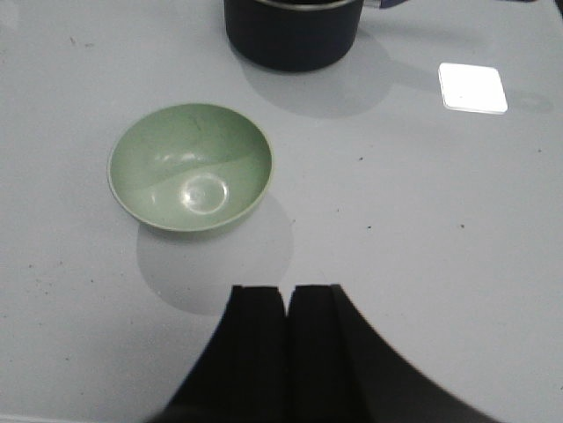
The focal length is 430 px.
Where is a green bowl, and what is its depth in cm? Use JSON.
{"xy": [190, 167], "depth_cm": 42.8}
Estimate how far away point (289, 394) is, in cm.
8.2
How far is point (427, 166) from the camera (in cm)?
44.8
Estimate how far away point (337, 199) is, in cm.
41.8
